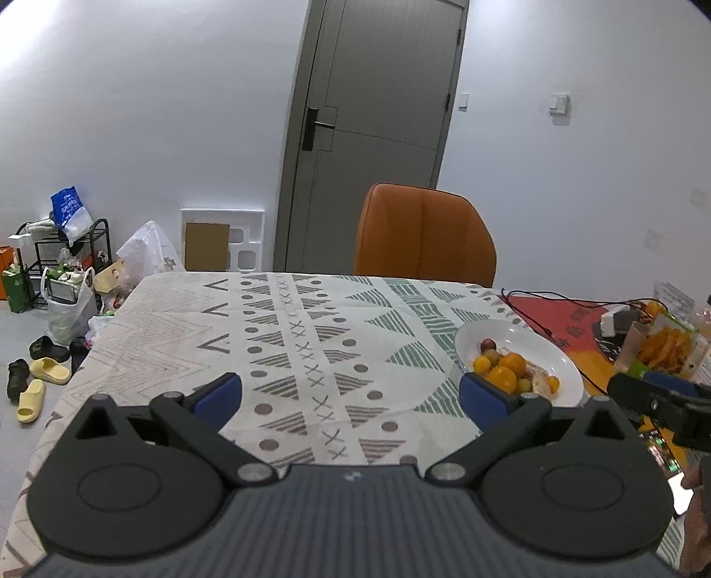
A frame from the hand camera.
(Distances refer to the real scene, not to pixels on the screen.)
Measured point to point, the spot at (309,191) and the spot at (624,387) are 1719 mm apart.
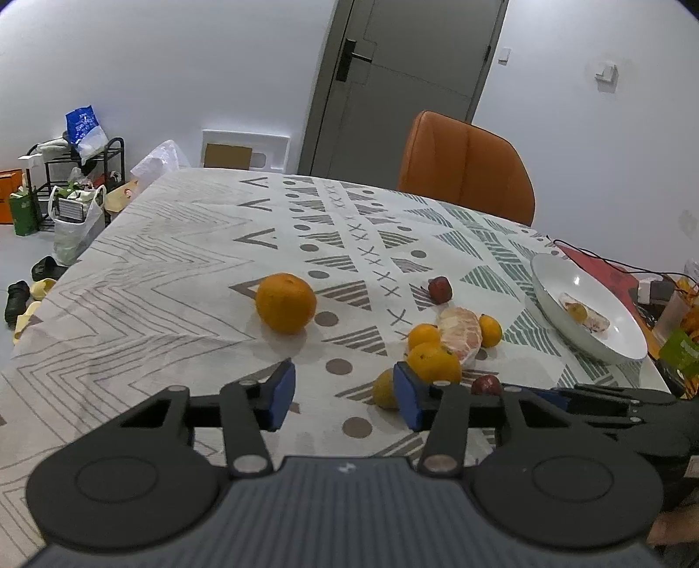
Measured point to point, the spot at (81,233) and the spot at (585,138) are 2151 mm apart.
